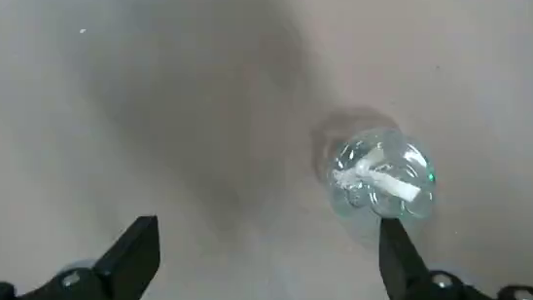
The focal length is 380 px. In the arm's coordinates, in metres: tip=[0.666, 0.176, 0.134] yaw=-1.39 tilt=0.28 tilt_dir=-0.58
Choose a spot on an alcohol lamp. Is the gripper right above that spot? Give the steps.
Alcohol lamp: pixel (379, 175)
Where the gripper would land: (250, 180)
Offset right in the picture ≈ 0.101 m
Offset up in the picture ≈ 0.003 m
Picture right, in the arm's axes = (cos(yaw), sin(yaw)) = (cos(-1.39), sin(-1.39)) = (0.180, -0.984)
Picture up, in the arm's axes = (-sin(yaw), cos(yaw)) = (0.984, 0.180)
Move = offset right × picture right + offset up × picture up = 0.101 × (0.180, -0.984) + 0.003 × (0.984, 0.180) = (0.021, -0.099) m
Goal = tip + move = (0.666, 0.176) + (0.021, -0.099) = (0.687, 0.077) m
Distance to move = √(0.021² + (-0.099)²) = 0.101 m
Lined up (within 0.02 m)? 0.101 ≥ 0.02, so no
